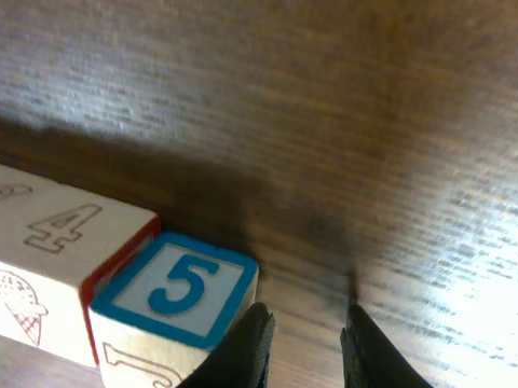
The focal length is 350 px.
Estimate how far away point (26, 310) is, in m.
0.080
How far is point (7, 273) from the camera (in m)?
0.074
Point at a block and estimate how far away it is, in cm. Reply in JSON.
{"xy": [44, 254], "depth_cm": 7.6}
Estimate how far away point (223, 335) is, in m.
0.074
